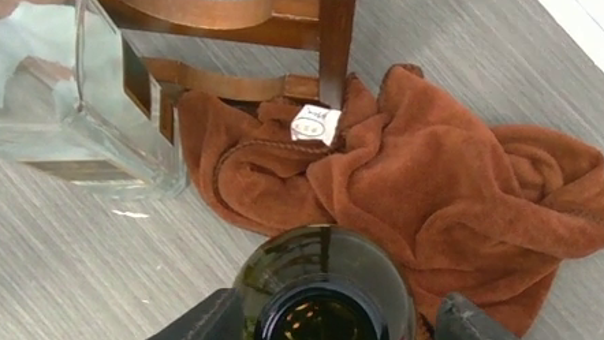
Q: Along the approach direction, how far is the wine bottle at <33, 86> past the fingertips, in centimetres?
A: approx. 9.8 centimetres
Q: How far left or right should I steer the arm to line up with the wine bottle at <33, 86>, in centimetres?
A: 11.2 centimetres to the left
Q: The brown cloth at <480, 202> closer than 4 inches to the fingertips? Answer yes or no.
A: no
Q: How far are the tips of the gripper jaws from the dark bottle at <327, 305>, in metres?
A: approx. 0.022 metres
